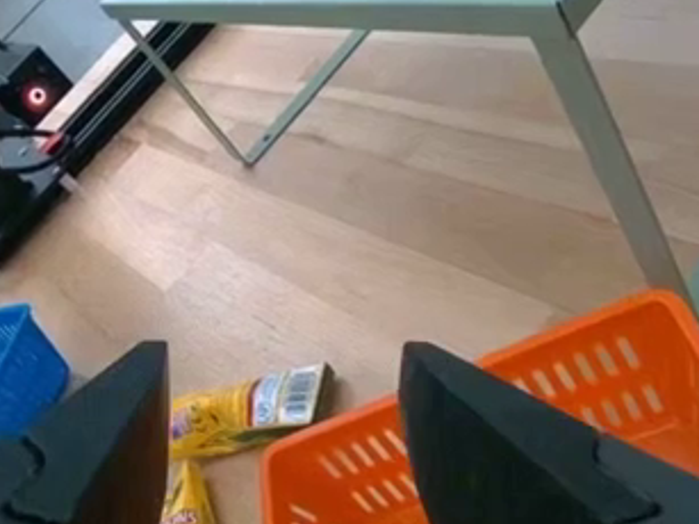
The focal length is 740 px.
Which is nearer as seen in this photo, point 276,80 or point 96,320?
point 96,320

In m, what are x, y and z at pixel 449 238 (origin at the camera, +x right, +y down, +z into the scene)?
(0.048, -0.012, 0.387)

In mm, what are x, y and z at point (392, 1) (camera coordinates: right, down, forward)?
(13, -86, 248)

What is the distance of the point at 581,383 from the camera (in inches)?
10.53

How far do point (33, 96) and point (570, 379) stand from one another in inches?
92.67

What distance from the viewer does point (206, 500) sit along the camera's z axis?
34.1cm

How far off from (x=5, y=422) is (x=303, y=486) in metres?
0.235

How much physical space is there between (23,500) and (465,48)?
46.1 cm

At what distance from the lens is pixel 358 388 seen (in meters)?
0.354

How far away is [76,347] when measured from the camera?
0.493 meters

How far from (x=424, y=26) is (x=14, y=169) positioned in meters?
0.519

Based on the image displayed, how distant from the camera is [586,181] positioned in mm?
367

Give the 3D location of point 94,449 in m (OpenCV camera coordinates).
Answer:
(-0.024, 0.018, 0.068)

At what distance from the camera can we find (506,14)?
217 mm

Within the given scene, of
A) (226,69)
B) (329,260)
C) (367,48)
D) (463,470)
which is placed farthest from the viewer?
(226,69)

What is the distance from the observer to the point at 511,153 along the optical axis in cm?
40.3

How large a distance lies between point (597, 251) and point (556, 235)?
2.2cm

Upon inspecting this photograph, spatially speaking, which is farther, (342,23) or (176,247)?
(176,247)

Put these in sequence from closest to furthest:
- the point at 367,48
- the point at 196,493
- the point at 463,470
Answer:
1. the point at 463,470
2. the point at 196,493
3. the point at 367,48

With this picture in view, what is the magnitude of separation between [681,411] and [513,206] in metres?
0.137

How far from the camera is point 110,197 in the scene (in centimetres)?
60.7

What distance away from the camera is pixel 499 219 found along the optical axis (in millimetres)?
378

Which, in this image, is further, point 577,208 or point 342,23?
point 577,208
